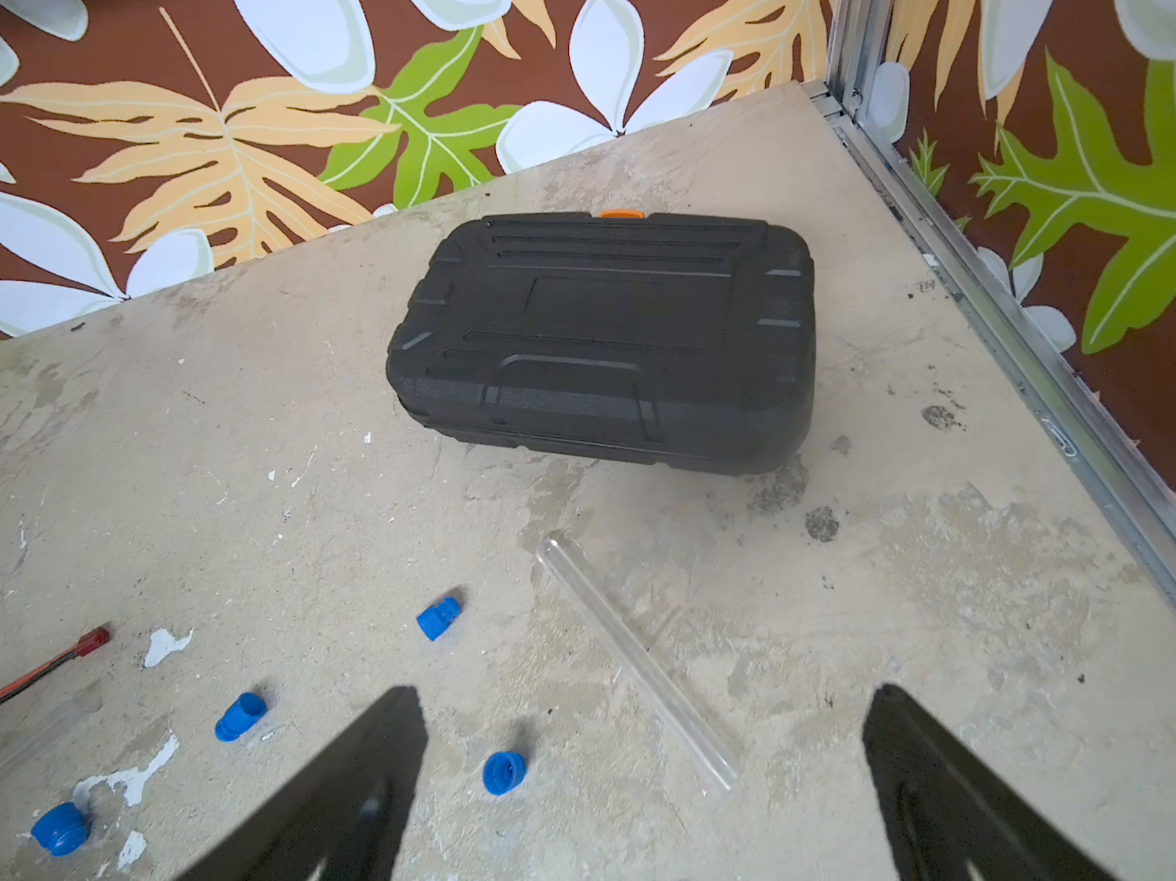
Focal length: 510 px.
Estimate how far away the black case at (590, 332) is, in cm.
29.9
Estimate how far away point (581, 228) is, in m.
0.32
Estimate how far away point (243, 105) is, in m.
0.39
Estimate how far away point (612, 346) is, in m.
0.27
